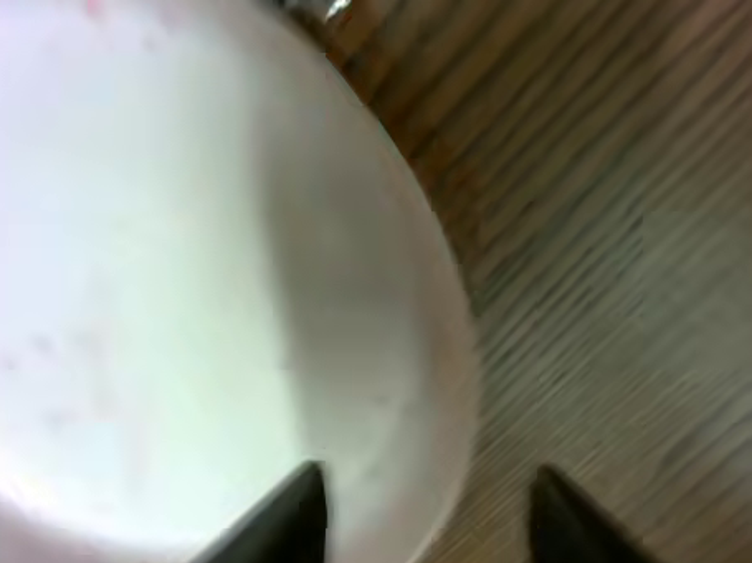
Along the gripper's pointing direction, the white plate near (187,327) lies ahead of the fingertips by 0.06 meters.
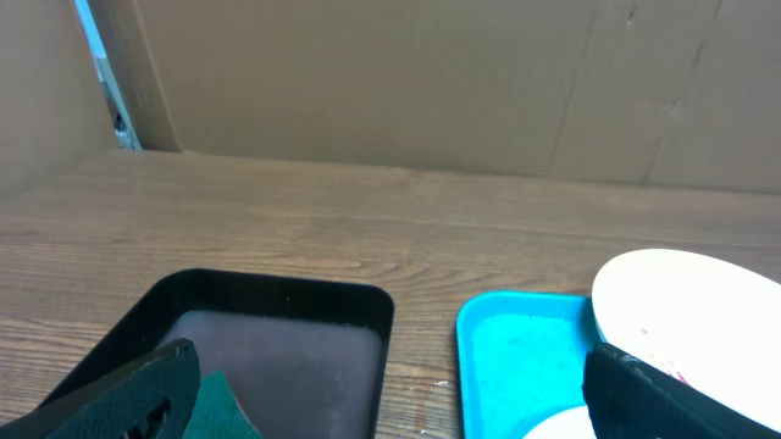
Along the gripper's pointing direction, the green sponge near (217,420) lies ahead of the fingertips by 0.08 meters.
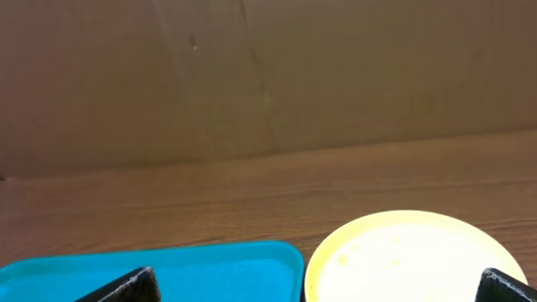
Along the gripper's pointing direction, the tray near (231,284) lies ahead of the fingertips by 0.20 meters.
